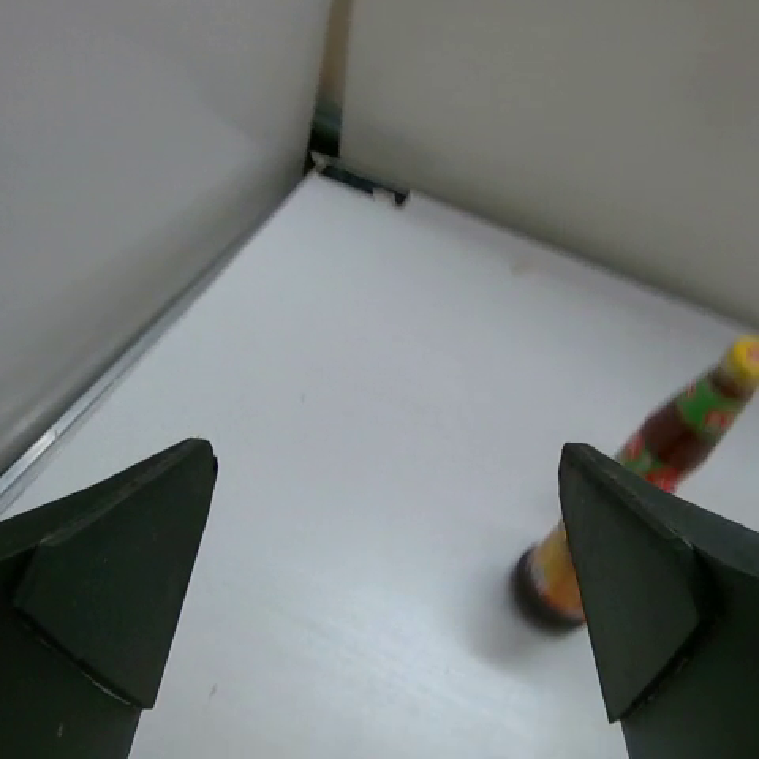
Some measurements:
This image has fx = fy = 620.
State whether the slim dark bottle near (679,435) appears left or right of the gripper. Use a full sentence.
From the hand's current position, the slim dark bottle near (679,435) is to the right.
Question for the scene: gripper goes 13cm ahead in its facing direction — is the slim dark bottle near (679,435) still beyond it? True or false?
True.
